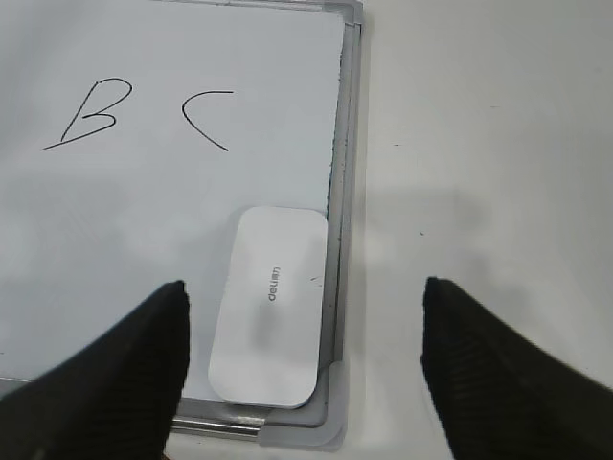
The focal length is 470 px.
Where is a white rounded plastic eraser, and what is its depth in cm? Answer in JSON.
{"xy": [270, 305], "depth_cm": 28.7}
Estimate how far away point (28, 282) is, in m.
0.325
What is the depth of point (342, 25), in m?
0.503
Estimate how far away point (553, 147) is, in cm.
41.9
